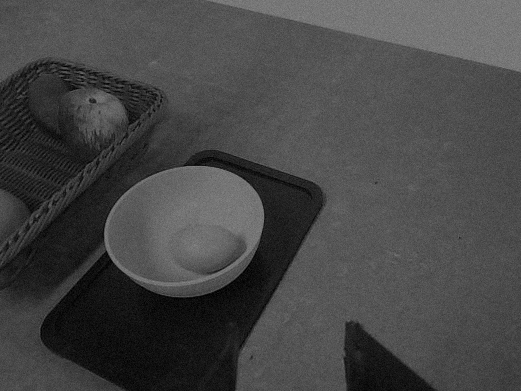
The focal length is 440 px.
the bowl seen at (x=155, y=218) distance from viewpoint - 16.7 inches.
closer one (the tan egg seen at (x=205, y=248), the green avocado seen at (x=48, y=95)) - The tan egg.
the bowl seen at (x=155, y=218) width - 5.2 inches.
